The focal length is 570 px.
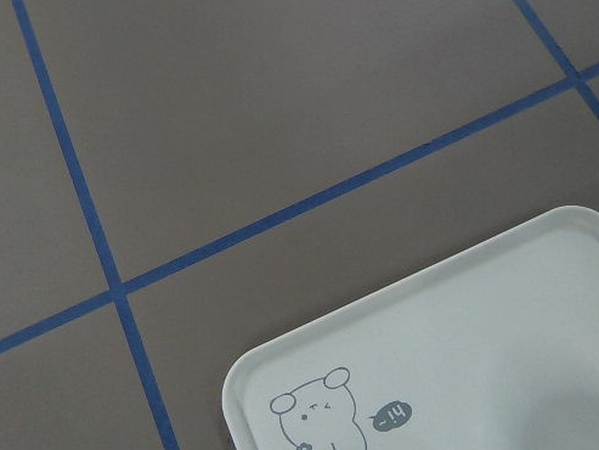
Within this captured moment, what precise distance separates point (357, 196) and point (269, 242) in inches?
3.05

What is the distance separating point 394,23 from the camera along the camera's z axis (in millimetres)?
479

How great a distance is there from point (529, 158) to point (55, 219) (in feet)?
1.235

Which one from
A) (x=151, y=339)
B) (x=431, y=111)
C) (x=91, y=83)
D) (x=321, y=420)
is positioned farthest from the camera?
(x=91, y=83)

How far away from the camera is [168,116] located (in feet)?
1.546

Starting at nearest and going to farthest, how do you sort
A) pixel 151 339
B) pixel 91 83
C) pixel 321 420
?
pixel 321 420 < pixel 151 339 < pixel 91 83

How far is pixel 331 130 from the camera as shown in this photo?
0.455 metres

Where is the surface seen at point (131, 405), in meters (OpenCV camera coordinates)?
(-0.119, 0.128, 0.408)

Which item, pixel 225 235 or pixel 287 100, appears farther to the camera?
pixel 287 100

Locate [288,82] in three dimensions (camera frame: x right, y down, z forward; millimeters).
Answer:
(-9, -120, 471)

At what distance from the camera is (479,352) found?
39.9 cm

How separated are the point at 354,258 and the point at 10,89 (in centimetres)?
33.3

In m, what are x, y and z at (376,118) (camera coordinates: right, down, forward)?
(0.062, -0.086, 0.456)

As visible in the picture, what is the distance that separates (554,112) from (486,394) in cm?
22.5

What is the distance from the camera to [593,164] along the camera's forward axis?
430mm

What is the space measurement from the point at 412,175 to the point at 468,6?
0.164m

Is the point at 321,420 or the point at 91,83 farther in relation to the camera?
the point at 91,83

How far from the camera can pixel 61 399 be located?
1.357 feet

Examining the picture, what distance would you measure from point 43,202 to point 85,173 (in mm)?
41

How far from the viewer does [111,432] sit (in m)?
0.405

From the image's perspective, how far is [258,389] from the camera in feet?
1.322

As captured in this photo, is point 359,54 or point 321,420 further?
point 359,54

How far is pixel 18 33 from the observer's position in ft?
1.661
